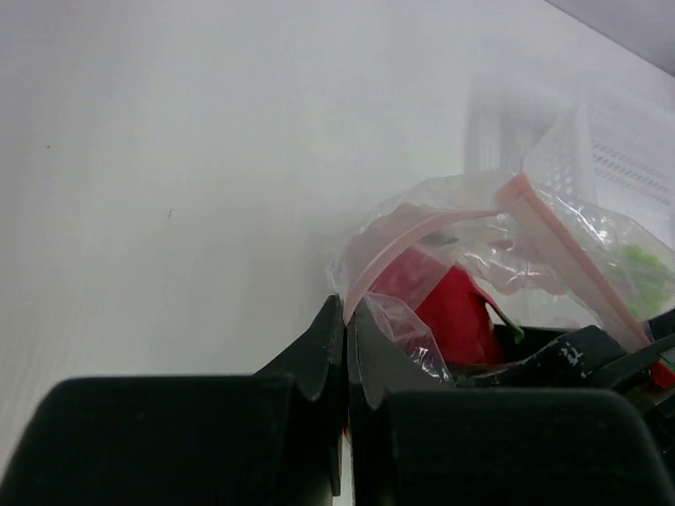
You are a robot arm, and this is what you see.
Find the difference in distance from the camera, point [643, 92] versus point [344, 47]. Measure in inches. Answer in a sentence.
It's 9.2 inches deeper.
ok so point [565, 23] and point [278, 169], which one is further away from the camera in this shot
Answer in a sentence.
Point [565, 23] is more distant.
Which is at a greater distance from the camera, point [82, 305] or point [610, 177]? Tell me briefly.
Looks like point [610, 177].
Estimate the true distance between point [610, 177] and point [565, 23]. Measure in inches. Answer in a sentence.
My estimate is 10.0 inches.
Point [278, 169] and point [82, 305]: distance (inches)? Tell me briefly.
About 6.7 inches apart.
